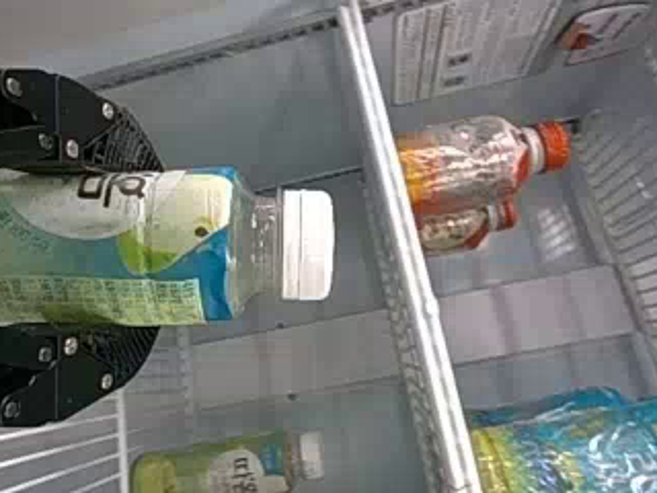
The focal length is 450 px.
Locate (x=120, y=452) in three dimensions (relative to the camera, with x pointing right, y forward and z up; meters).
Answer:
(-0.192, 0.399, -0.190)

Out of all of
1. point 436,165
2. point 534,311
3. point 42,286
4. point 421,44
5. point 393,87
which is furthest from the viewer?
point 534,311

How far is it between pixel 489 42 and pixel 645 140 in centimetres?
21.8

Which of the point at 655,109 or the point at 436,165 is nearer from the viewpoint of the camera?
the point at 436,165

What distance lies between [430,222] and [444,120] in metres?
0.156

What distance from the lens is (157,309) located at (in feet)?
0.480

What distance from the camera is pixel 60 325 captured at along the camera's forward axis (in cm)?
14.4

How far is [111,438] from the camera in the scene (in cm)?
39.6

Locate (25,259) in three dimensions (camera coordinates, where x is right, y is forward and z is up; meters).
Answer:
(-0.098, 0.138, -0.004)

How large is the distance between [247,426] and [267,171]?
1.081 ft

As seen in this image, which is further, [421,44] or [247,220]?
[421,44]

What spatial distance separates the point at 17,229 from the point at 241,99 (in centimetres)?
31.3

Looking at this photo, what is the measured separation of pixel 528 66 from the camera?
0.461 m

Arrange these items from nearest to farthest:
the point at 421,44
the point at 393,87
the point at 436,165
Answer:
the point at 436,165 → the point at 421,44 → the point at 393,87

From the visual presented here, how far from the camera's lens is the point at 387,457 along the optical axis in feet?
1.795

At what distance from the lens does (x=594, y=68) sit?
0.484 metres

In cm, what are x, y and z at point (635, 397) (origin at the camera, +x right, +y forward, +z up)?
(36.5, 54.7, -18.0)

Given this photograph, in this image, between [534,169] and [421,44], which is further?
[421,44]

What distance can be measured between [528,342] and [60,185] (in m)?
0.542

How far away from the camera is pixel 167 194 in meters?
0.144

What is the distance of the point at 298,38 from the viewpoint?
14.03 inches

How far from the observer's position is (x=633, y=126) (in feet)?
1.649

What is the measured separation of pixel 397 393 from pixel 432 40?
403mm
